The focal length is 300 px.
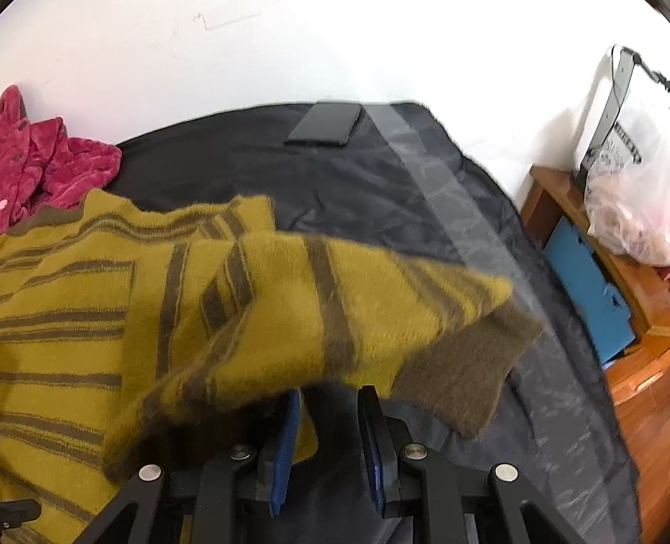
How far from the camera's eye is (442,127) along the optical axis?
0.386 metres

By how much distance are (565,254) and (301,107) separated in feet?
2.418

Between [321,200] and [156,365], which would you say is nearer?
[156,365]

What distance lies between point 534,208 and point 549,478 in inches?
27.92

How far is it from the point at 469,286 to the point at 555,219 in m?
0.795

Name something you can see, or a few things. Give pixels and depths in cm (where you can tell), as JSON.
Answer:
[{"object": "crumpled pink garment", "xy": [26, 168]}, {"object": "wooden stand", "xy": [642, 285]}, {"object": "plastic bag", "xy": [651, 177]}, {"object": "black cover", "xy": [422, 203], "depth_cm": 26.6}, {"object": "dark phone", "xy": [324, 123], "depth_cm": 37.7}]

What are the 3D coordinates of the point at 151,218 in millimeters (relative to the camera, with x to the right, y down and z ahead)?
(-171, -56, 245)

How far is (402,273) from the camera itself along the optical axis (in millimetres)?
126

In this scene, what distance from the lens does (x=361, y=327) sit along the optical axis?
96 millimetres

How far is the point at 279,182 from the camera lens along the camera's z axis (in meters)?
0.293

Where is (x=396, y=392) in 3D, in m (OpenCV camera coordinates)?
(0.034, 0.065, 0.154)

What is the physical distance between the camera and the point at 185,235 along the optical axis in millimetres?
228

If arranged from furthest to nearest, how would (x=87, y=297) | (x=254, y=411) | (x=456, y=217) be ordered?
(x=456, y=217) → (x=87, y=297) → (x=254, y=411)

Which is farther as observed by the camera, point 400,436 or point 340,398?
point 340,398

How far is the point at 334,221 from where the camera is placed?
250 mm

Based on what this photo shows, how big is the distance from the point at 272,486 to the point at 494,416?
0.142m

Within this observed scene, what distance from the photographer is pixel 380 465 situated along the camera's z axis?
6.5 cm

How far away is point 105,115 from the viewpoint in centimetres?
35.5
